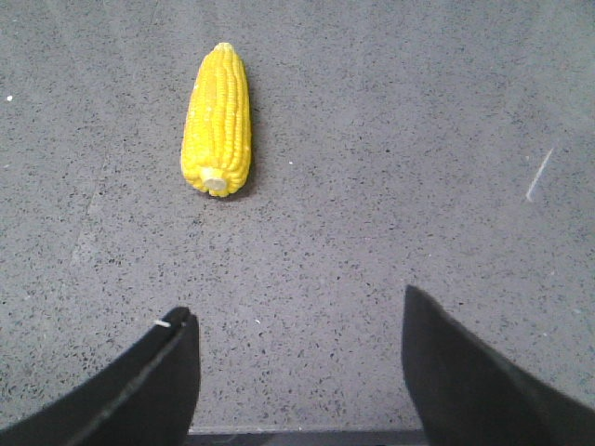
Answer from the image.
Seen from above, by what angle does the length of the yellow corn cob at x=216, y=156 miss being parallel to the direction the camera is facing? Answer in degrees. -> 3 deg
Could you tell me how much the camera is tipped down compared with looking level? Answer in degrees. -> 54 deg
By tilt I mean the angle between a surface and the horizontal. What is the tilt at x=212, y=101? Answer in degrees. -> 6 deg
